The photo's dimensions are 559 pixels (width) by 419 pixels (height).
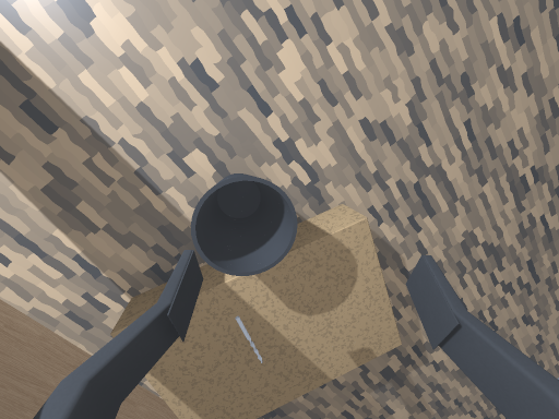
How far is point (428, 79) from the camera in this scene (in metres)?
0.27

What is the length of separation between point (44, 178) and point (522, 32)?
0.52 meters

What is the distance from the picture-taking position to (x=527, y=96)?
304 mm

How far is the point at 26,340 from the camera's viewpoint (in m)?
1.15

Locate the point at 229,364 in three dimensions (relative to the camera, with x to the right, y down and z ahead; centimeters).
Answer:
(-5.1, 15.9, 25.3)

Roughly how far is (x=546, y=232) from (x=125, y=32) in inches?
23.18

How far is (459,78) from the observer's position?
0.915ft

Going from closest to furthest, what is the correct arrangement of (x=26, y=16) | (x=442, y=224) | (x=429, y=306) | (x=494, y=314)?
(x=429, y=306) < (x=26, y=16) < (x=442, y=224) < (x=494, y=314)

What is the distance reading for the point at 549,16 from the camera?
282 mm

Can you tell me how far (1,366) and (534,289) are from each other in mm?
1963

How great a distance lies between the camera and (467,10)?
261 millimetres

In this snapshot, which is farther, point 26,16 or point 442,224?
point 442,224

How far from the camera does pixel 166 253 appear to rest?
265mm

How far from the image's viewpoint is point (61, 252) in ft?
0.80

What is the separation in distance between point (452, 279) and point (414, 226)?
0.12 metres

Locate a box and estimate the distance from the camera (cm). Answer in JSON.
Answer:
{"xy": [284, 321], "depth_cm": 25.3}

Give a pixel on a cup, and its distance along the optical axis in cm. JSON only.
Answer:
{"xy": [244, 225], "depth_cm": 25.1}

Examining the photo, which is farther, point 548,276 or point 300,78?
point 548,276

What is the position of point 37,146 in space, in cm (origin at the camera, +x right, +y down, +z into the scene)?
(-21.1, -5.5, 21.6)
